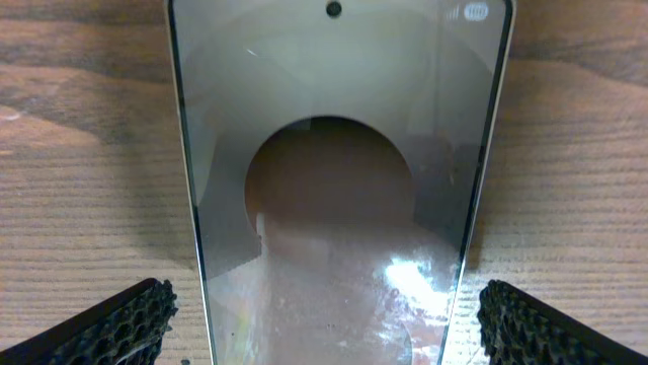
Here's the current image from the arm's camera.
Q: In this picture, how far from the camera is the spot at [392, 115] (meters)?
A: approx. 0.086 meters
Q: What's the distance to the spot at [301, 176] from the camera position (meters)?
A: approx. 0.093 meters
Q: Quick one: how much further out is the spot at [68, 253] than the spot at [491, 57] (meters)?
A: approx. 0.029 meters
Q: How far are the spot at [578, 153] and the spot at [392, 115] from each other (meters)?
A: approx. 0.053 meters
